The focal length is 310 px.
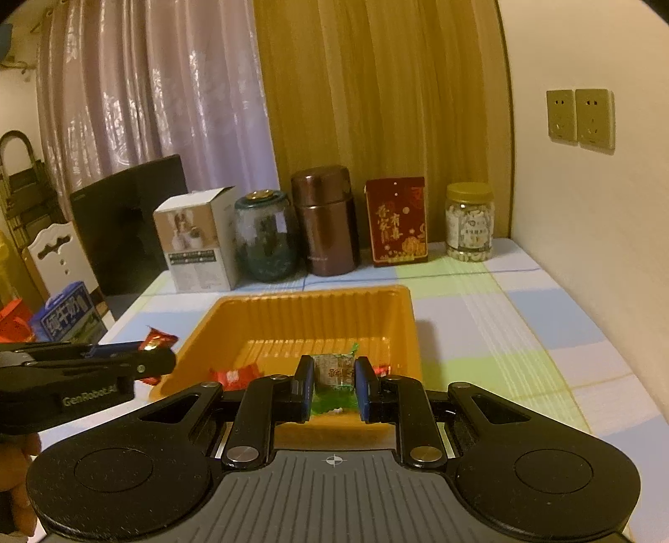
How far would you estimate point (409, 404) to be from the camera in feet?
0.255

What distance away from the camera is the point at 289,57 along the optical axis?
481 millimetres

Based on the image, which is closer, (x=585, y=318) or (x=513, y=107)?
(x=585, y=318)

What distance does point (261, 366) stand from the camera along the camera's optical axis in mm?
399

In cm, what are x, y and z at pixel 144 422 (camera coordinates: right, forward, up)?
(-4.6, 6.0, -3.2)

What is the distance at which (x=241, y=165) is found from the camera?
4.651 feet

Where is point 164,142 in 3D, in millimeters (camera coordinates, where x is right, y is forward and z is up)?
(-872, 1314, 753)

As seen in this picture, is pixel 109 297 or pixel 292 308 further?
pixel 109 297

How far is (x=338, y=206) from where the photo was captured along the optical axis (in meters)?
0.540

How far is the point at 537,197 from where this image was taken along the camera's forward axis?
1.637ft

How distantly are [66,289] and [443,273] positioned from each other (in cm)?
105.1

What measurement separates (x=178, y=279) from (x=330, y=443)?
0.473m

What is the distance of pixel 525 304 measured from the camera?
0.426 meters

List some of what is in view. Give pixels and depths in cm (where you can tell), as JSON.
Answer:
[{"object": "small clear-and-green candy", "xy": [335, 369]}, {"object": "red wrapper", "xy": [235, 375], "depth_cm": 34.4}, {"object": "checked tablecloth", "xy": [502, 318], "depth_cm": 40.9}]

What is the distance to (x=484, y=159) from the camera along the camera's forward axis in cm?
56.3

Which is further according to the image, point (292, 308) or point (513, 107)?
point (513, 107)

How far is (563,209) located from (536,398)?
1.106 feet

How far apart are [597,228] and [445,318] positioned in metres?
0.279
